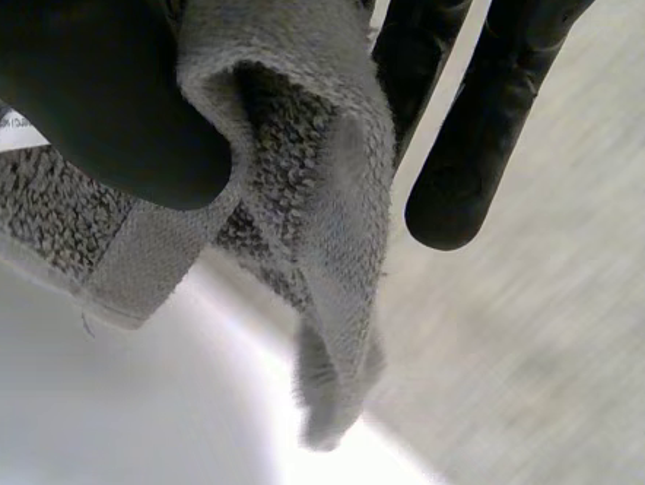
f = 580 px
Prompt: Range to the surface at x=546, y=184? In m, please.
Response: ~0.55 meters

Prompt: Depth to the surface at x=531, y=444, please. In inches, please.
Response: ~22 inches

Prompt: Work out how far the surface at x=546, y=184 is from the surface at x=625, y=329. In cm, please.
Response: ~15 centimeters

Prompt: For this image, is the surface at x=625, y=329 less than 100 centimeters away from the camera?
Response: yes

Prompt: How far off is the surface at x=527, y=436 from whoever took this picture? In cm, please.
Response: ~57 centimeters

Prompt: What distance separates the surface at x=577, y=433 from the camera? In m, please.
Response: ~0.55 meters

